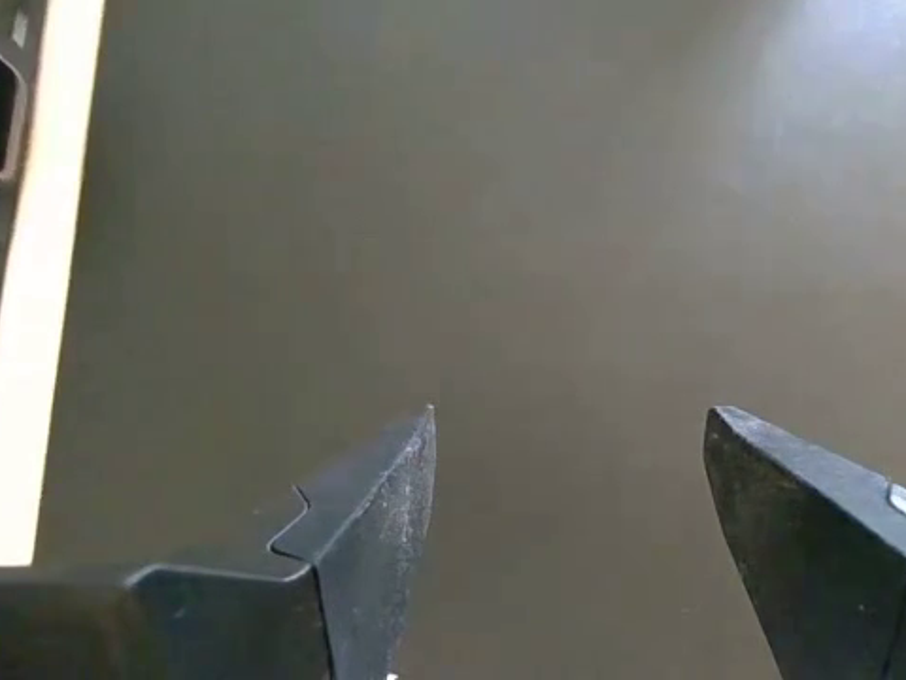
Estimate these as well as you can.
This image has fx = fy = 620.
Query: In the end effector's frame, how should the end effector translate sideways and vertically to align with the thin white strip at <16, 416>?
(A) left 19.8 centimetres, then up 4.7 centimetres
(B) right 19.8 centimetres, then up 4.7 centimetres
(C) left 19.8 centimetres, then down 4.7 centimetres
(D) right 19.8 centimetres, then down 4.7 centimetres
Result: C
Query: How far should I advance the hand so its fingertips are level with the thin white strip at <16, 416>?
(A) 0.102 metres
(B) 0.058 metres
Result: A
